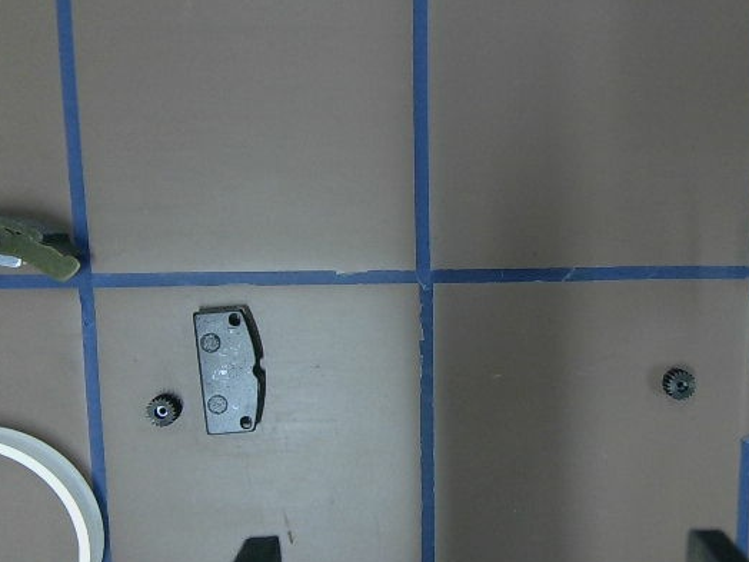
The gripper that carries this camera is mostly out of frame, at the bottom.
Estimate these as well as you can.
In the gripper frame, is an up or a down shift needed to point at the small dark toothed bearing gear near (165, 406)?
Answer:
Down
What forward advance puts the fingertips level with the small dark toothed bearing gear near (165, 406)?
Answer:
30.7cm
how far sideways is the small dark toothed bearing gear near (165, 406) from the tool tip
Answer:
Left by 20.2cm
